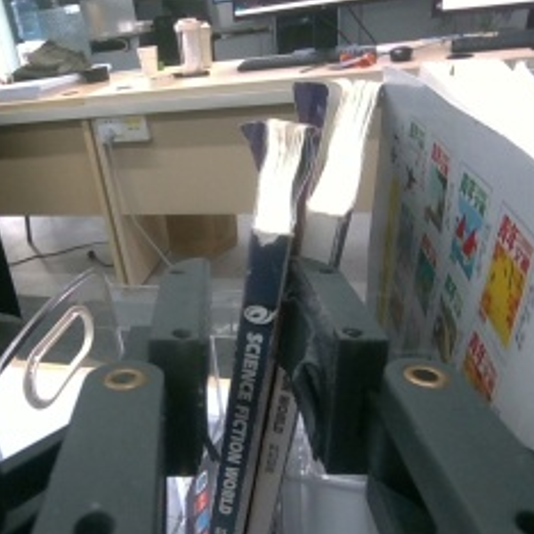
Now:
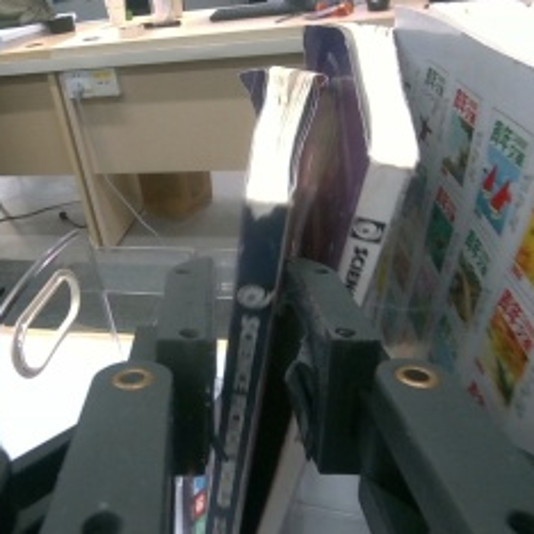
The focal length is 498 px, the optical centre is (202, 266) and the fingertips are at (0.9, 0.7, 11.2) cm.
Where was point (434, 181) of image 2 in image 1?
[419, 228]
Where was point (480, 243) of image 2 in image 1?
[455, 287]
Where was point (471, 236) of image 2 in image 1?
[448, 280]
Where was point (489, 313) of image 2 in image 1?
[462, 355]
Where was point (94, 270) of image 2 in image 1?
[109, 307]
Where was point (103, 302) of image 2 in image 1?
[117, 339]
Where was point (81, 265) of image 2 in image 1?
[96, 302]
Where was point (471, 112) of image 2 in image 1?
[444, 165]
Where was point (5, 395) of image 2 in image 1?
[16, 425]
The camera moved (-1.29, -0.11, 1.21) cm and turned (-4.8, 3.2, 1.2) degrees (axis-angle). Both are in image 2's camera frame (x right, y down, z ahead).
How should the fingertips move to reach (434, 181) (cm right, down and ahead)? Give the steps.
Same point in image 1: (419, 228)
Lens distortion: small
With the camera's turn undone = (419, 228) rotated by (4.8, -3.2, -1.2) degrees = (387, 183)
Shift in x = 387 - 434 = -47 px
Pixels from centre = 387 - 202 = 185 px
Depth = (focal length × move right - pixels from centre × move ahead) / shift = (498 × (-1.29) - 185 × 1.21) / (-47) = (-642.42 - 223.85) / (-47) = -866.27 / (-47) = 18.4 cm
Right of the camera = (x - centre x) × depth / focal length = (434 - 202) × 18.4 / 498 = 8.6 cm
Down from the camera = (y - centre y) × depth / focal length = (181 - 266) × 18.4 / 498 = -3.1 cm
Offset = (right, down, depth) - fingertips = (8.6, -3.1, 18.4) - (0.9, 0.7, 11.2) = (7.7, -3.8, 7.2) cm
If I closed now, would that point be between the fingertips? no
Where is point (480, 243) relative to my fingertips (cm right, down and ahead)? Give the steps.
Same point in image 1: (455, 287)
Lens distortion: small
With the camera's turn undone = (455, 287) rotated by (4.8, -3.2, -1.2) degrees = (421, 240)
Shift in x = 421 - 480 = -59 px
Pixels from centre = 421 - 202 = 219 px
Depth = (focal length × move right - pixels from centre × move ahead) / shift = (498 × (-1.29) - 219 × 1.21) / (-59) = (-642.42 - 264.99) / (-59) = -907.41 / (-59) = 15.4 cm
Right of the camera = (x - centre x) × depth / focal length = (480 - 202) × 15.4 / 498 = 8.6 cm
Down from the camera = (y - centre y) × depth / focal length = (243 - 266) × 15.4 / 498 = -0.7 cm
Offset = (right, down, depth) - fingertips = (8.6, -0.7, 15.4) - (0.9, 0.7, 11.2) = (7.7, -1.4, 4.2) cm
If I closed now, would that point be between the fingertips? no
